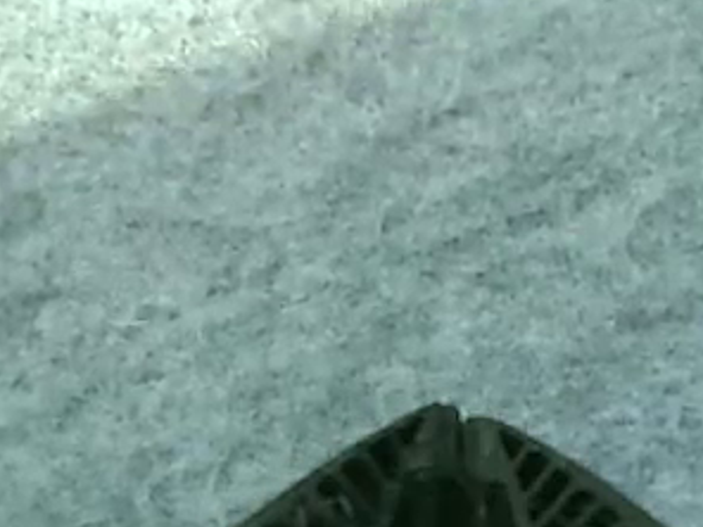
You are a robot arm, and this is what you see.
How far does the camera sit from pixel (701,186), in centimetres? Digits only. 16.2
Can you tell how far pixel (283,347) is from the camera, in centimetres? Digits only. 17.5
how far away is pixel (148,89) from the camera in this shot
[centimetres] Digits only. 19.2
